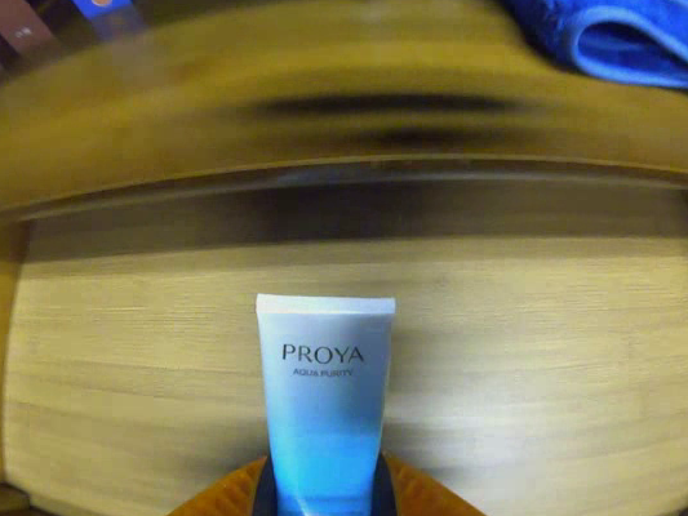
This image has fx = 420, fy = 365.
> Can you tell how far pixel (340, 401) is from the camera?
10.4 cm.
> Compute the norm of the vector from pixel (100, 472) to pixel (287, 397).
19.2 cm.
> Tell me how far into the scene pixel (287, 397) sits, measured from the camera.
10.6 cm.
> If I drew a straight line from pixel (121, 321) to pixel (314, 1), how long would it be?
22.7 cm.
